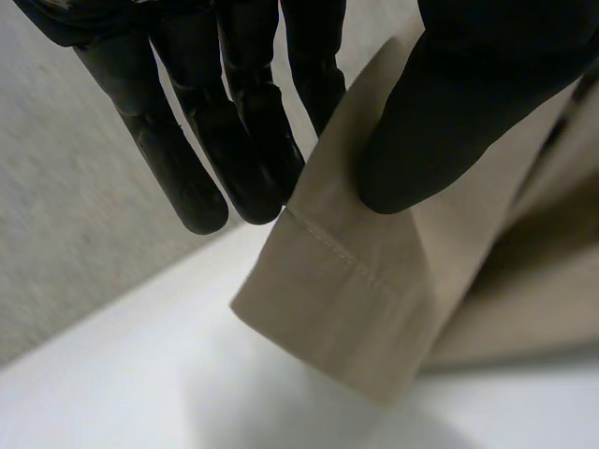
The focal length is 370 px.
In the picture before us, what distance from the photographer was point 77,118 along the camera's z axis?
50.1 centimetres

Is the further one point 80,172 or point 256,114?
point 80,172

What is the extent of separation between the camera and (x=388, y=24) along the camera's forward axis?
0.740 metres

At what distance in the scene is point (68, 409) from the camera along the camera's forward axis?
30.0cm

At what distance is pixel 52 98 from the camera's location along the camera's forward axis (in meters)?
0.485

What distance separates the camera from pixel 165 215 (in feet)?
1.864

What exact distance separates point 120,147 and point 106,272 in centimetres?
18.4

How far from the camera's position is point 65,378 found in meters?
0.359

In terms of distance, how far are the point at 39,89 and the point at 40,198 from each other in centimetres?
14.4

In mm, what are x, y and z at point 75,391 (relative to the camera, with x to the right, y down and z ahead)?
(-200, 146, 324)

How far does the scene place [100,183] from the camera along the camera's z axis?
522 mm

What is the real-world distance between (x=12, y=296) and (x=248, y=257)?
12.56 inches

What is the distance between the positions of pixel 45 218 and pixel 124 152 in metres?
0.138

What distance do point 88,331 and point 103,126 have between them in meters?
0.281

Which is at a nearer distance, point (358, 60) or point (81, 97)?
point (81, 97)

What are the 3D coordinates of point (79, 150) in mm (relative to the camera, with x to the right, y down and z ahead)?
(-307, -108, 505)

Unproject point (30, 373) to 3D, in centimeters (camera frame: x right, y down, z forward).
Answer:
(-31.1, 16.9, 42.0)

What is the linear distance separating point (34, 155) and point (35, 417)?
0.333 m

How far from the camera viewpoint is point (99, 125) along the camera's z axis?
51.4 centimetres

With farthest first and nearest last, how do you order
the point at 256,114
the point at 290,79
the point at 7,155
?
the point at 290,79
the point at 7,155
the point at 256,114

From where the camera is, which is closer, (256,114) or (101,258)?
(256,114)

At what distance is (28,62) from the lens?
47.0 cm

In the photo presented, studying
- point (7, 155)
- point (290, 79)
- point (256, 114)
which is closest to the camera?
point (256, 114)
